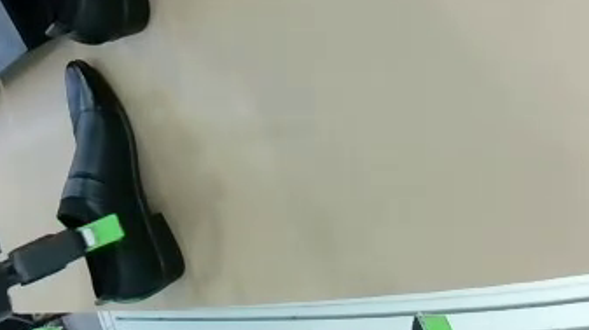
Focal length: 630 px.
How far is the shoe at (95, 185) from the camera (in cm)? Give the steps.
Actual size: about 8.6 cm
Edge pixels: (64, 198), (138, 168)
Size in the image = sqrt((138 - 64)^2 + (198 - 168)^2) = 80 px
Depth = focal length * actual size / size in the image = 630 * 8.6 / 80 = 67.7 cm
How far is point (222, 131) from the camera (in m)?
0.587
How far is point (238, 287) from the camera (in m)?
0.626
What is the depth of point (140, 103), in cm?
66.5
